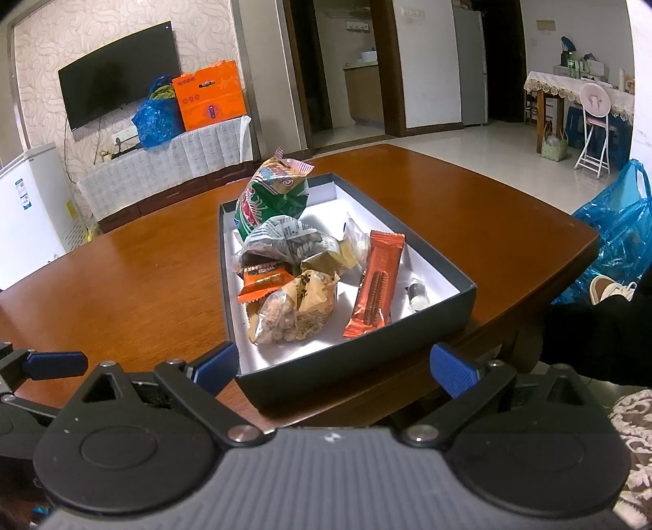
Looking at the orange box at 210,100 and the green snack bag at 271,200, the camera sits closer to the green snack bag.
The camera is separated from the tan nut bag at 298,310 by 230 mm.
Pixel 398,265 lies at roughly 268 mm from the camera.
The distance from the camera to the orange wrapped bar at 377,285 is 248 mm.
